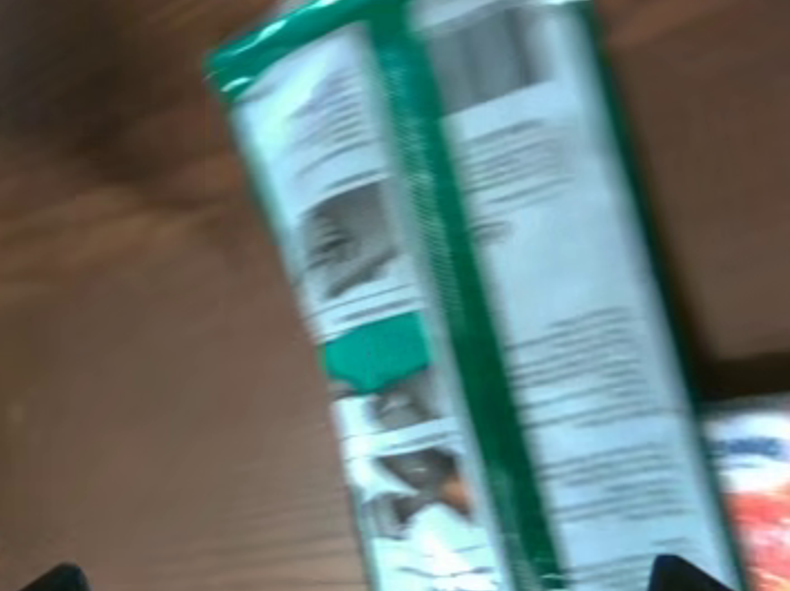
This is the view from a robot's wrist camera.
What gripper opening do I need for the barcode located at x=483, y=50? About 3.2 centimeters, judging by the image.
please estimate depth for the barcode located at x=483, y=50 Maybe 24.2 centimeters.
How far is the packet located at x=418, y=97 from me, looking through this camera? Close to 25.1 centimeters.
